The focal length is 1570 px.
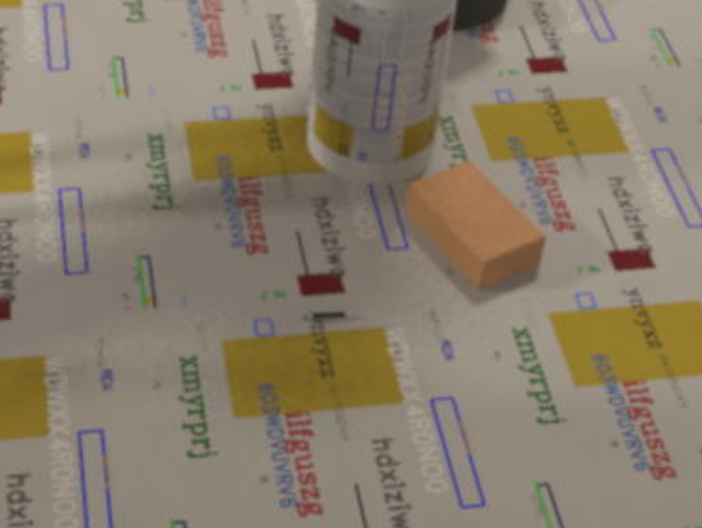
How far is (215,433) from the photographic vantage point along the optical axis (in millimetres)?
698

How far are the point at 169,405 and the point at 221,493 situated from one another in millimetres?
54

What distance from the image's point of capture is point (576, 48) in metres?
0.922

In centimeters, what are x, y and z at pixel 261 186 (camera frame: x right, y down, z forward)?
(-4.6, -4.0, 81.6)

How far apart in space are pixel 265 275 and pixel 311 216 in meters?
0.049

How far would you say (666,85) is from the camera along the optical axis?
0.903 m

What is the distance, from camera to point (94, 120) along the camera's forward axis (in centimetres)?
84.3

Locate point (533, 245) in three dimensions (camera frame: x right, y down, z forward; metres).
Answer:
(0.090, -0.009, 0.774)

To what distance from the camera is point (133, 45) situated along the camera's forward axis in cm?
89.2

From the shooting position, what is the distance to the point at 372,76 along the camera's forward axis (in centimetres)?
77.4

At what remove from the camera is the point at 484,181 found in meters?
0.801

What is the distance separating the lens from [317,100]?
80.9cm
